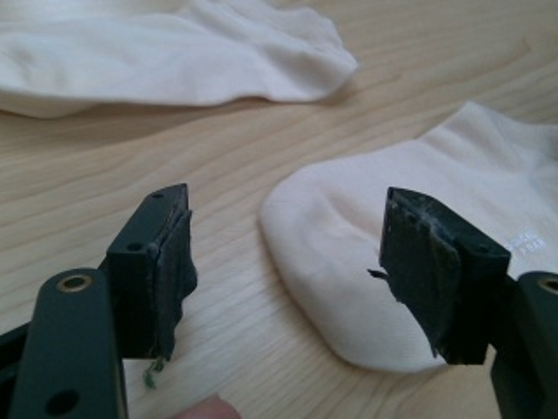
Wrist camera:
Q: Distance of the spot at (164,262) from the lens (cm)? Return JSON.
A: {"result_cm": 7.1}
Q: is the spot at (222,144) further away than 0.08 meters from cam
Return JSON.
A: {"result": true}
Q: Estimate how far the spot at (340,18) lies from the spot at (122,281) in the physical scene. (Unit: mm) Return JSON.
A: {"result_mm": 234}
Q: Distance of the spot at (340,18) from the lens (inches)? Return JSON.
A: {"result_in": 9.6}
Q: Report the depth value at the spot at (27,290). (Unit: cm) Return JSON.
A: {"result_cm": 10.5}
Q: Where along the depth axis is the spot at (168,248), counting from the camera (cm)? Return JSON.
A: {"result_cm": 7.3}
